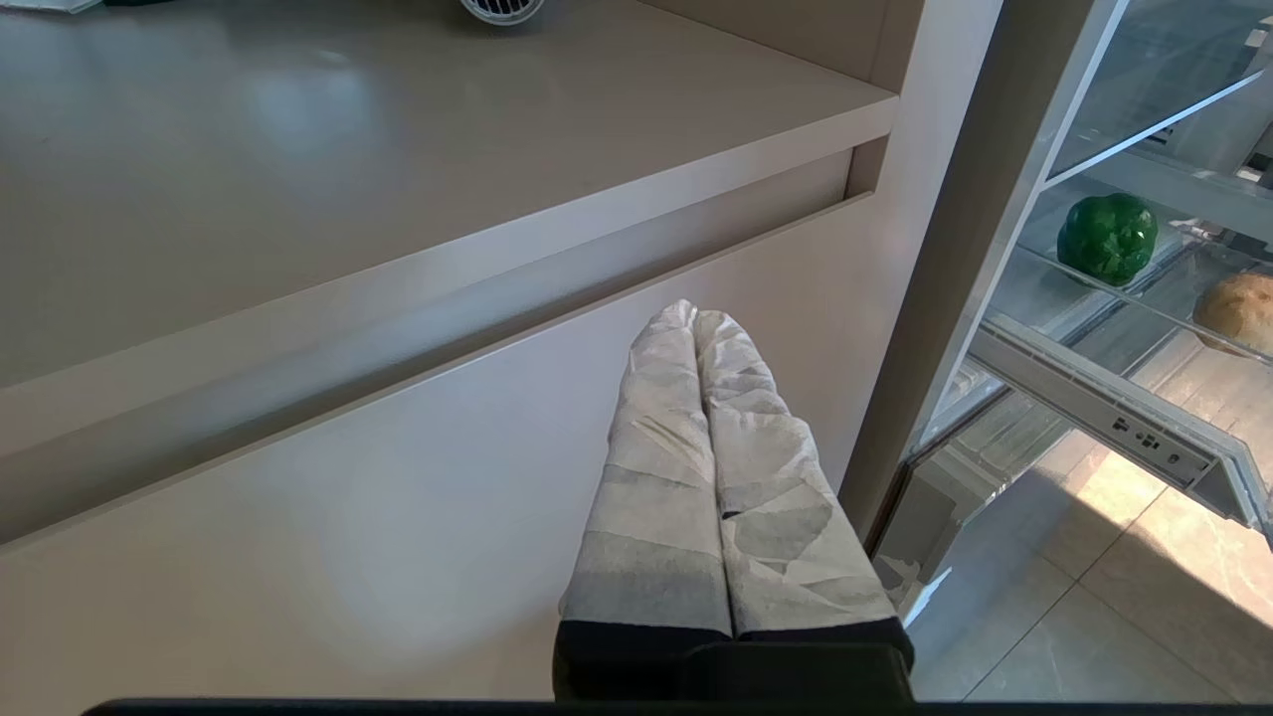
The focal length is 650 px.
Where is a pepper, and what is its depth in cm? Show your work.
Position in the image: (1107, 235)
Edge pixels: (1091, 275), (1127, 194)
Span in the image = √((1127 - 1091)² + (275 - 194)²) = 89 px
True span ≈ 8.3 cm
Depth = focal length × true span / span in the image = 650 × 8.3 / 89 = 60.6 cm
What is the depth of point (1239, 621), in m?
1.22
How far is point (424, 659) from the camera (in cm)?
31.1
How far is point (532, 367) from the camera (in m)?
0.24
